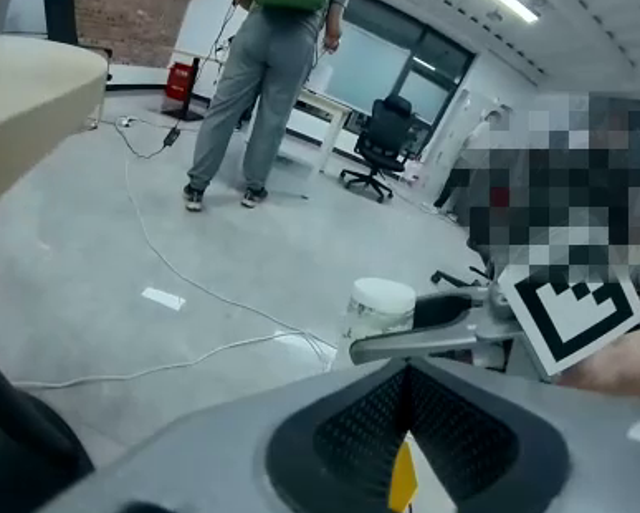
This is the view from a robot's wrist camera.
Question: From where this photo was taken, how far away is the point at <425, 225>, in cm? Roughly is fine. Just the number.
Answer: 252

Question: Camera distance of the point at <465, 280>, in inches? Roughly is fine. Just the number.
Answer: 69

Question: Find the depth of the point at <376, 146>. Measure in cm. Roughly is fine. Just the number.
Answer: 275

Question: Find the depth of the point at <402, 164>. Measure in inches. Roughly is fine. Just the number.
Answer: 96

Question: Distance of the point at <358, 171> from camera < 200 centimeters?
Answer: No

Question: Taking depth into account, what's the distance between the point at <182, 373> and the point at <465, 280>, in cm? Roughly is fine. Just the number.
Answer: 188

